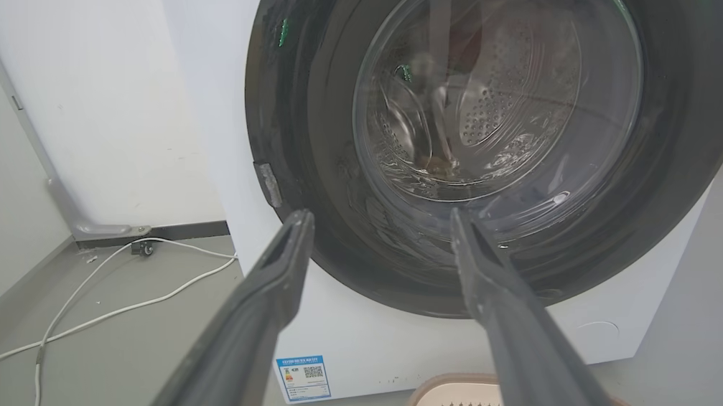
From the camera, how far is point x=182, y=208? Answer in centimetres. Use a full sentence. Answer: The depth of point x=182, y=208 is 110.5 cm.
Which lies at the greater depth: point x=484, y=135 or point x=116, y=186? Use a full sentence. Answer: In this photo, of point x=484, y=135 and point x=116, y=186, the more distant one is point x=116, y=186.
i need the depth for point x=493, y=5
Answer in centimetres. Use a full sentence. Answer: In this image, the depth of point x=493, y=5 is roughly 33.7 cm.
Compared with point x=5, y=327, is point x=548, y=239 closer to the camera? Return a boolean. Answer: True
what's the real distance point x=548, y=239 to point x=5, y=327
Answer in centimetres. Use a full sentence. Answer: The actual distance between point x=548, y=239 and point x=5, y=327 is close to 125.5 cm.
